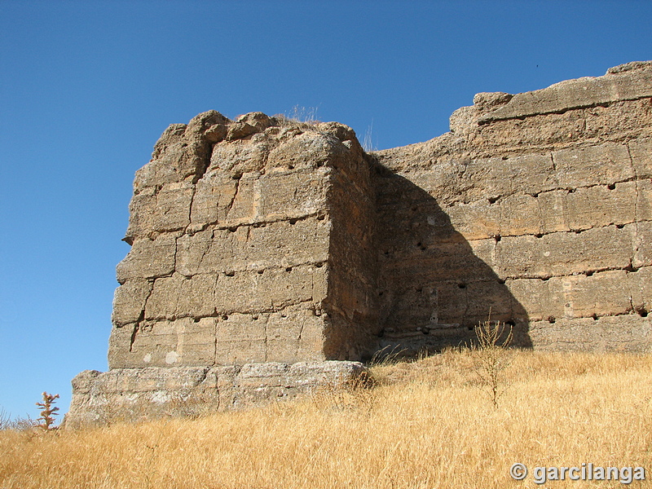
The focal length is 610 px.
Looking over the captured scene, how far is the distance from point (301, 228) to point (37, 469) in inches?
170

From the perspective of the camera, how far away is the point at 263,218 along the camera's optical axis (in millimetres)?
8273

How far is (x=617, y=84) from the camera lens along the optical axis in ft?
30.0

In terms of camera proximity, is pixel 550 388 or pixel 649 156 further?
pixel 649 156

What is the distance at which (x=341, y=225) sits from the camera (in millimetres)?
8195

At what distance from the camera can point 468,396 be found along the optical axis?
6.07 m

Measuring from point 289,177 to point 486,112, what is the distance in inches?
140

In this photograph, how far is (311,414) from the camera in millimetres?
5945

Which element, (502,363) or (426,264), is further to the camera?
(426,264)

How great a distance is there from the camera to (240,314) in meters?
7.88

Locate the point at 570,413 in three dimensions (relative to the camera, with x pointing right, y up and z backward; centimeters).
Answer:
(200, -138, -494)

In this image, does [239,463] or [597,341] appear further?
[597,341]

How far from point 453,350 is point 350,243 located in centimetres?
201

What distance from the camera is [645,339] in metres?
7.62

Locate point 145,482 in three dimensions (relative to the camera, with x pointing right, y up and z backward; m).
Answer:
(-1.22, -1.61, -4.09)

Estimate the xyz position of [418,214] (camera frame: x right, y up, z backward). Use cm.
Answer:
(145, 47, -952)

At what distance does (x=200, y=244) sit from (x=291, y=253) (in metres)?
1.44

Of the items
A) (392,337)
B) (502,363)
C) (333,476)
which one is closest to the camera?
(333,476)

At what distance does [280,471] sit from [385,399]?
2246 mm

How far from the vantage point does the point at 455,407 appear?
555 cm

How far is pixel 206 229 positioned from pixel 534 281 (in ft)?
15.3

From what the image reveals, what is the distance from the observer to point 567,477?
3668mm

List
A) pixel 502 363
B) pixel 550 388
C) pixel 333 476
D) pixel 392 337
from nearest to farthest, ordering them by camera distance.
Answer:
1. pixel 333 476
2. pixel 550 388
3. pixel 502 363
4. pixel 392 337
